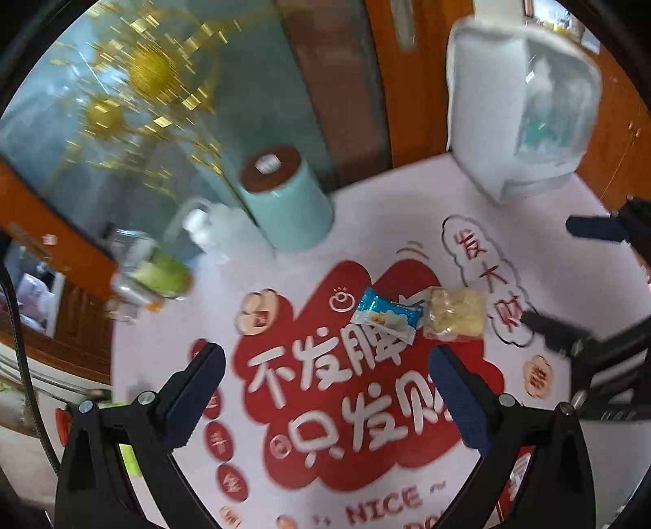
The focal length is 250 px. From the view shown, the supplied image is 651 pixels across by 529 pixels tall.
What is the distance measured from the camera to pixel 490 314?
0.827 ft

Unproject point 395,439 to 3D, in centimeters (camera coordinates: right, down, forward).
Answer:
(7.9, 18.0, 22.4)

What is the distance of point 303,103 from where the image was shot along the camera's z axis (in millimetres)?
313

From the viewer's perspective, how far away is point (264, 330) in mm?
320

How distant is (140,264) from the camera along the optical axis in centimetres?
29.8

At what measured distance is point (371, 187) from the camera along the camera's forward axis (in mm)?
377

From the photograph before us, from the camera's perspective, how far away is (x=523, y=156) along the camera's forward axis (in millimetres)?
213

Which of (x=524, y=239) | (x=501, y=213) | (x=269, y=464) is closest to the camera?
(x=269, y=464)

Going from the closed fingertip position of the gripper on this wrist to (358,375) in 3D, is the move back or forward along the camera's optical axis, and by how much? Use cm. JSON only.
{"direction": "forward", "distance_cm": 13.7}

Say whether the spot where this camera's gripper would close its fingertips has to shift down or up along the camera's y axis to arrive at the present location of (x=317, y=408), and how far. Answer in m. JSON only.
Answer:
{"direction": "down", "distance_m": 0.119}

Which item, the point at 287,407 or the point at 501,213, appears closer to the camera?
the point at 287,407

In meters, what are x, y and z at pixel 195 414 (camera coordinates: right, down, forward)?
(-0.047, 0.051, 0.073)

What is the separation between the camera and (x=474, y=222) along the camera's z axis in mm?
306

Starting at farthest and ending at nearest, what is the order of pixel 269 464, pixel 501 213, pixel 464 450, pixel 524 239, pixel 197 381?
pixel 501 213 > pixel 524 239 > pixel 269 464 > pixel 464 450 > pixel 197 381

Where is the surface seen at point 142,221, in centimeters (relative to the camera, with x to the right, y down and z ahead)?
(-32.1, -9.6, 35.1)

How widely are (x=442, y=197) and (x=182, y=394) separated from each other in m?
0.386

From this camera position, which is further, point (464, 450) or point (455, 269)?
point (455, 269)

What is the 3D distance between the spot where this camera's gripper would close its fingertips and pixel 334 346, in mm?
166

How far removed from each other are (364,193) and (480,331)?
26.3 cm

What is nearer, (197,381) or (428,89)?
(197,381)

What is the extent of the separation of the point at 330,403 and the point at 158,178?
40.9 centimetres

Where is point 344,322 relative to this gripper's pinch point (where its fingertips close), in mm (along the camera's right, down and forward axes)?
(26, 22, 168)

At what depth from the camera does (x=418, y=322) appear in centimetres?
27.3

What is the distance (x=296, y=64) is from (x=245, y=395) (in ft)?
1.481

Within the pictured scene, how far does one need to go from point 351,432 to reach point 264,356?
14.5 centimetres

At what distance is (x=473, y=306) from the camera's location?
0.777ft

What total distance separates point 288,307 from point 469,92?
0.404 meters
